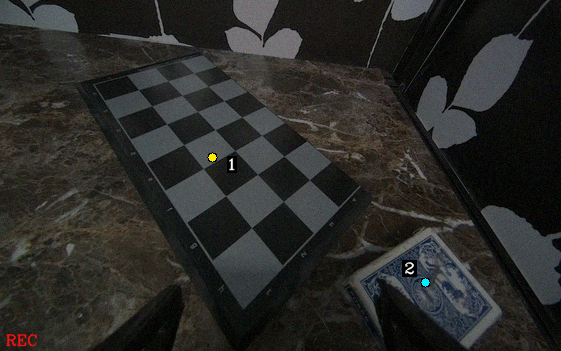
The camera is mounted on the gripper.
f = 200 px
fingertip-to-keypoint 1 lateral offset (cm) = left: 5.8
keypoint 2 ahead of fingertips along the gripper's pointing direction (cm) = 3.7
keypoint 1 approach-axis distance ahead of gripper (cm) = 9.8
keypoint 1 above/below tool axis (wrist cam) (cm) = up: 2.7
